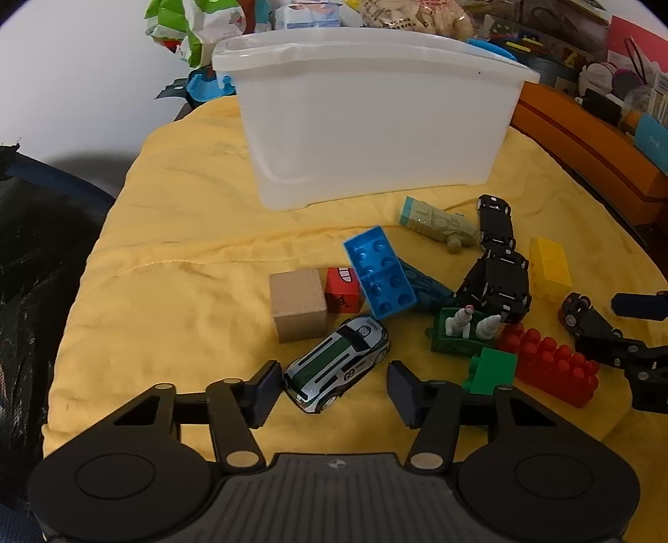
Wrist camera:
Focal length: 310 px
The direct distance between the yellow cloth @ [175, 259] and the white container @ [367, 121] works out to eighteen centimetres.
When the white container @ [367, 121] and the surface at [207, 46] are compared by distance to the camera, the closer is the white container @ [367, 121].
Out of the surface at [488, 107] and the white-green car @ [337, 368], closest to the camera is the white-green car @ [337, 368].
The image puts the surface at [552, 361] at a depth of fifteen centimetres.
